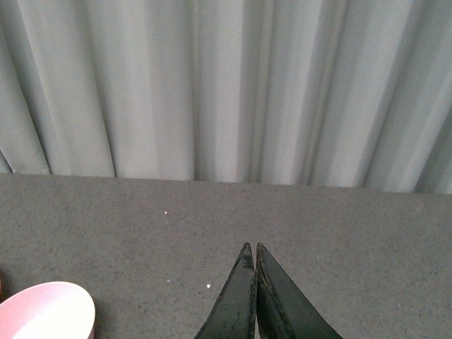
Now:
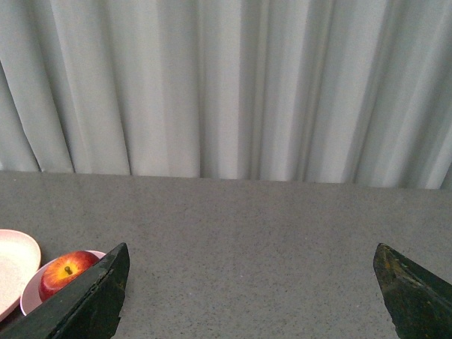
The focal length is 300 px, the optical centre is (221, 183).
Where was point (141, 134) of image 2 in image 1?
[126, 132]
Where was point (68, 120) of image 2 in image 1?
[41, 115]
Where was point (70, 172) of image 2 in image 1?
[45, 173]
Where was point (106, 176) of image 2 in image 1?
[88, 179]
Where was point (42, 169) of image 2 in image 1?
[13, 170]
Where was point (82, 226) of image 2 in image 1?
[56, 242]
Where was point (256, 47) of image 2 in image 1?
[261, 31]
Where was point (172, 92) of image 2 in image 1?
[162, 83]
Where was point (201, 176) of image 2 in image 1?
[195, 179]
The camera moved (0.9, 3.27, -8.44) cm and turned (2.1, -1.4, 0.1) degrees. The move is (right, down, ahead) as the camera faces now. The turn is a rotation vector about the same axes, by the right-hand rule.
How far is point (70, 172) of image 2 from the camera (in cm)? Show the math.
Match in image 1: (45, 173)
Lens distortion: small
With the camera's turn undone = (45, 173) rotated by (-2.1, 1.4, -0.1) degrees = (55, 184)
Shift in x = 55 - 70 = -15 px
Pixels from centre = 55 - 221 = -166 px
Depth = (focal length × move right - pixels from centre × move ahead) / shift = (300 × 0.9 - (-166) × (-8.44)) / (-15) = (270 - 1401.04) / (-15) = -1131.04 / (-15) = 75.4 cm
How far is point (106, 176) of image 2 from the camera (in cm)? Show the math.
Match in image 1: (88, 179)
Lens distortion: small
With the camera's turn undone = (88, 179) rotated by (-2.1, 1.4, -0.1) degrees = (97, 190)
Shift in y = 190 - 176 = 14 px
Pixels from centre = 190 - 183 = 7 px
Depth = (focal length × move down - pixels from centre × move ahead) / shift = (300 × 3.27 - 7 × (-8.44)) / 14 = (981 - (-59.08)) / 14 = 1040.08 / 14 = 74.3 cm
